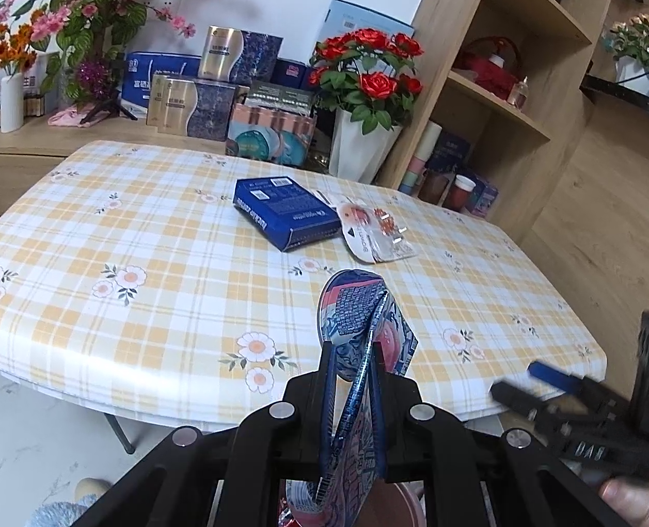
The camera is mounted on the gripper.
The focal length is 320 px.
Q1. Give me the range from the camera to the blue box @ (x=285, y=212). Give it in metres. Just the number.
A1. 0.46

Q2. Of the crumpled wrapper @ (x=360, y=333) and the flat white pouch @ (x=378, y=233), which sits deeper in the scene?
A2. flat white pouch

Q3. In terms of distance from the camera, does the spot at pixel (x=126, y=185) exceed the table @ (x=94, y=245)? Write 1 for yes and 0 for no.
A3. 1

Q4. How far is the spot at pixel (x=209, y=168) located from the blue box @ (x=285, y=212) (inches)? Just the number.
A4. 10

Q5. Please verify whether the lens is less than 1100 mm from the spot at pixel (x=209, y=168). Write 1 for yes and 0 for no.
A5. 1

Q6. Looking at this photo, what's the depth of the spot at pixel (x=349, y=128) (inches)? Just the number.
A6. 29

